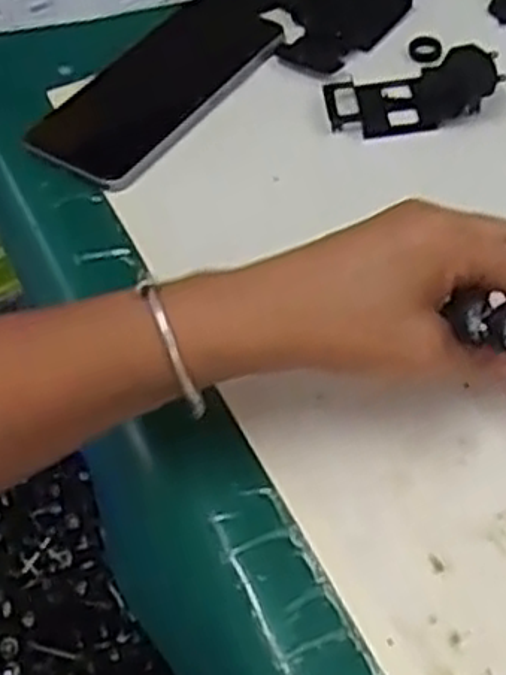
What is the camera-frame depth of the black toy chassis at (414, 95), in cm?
55.2
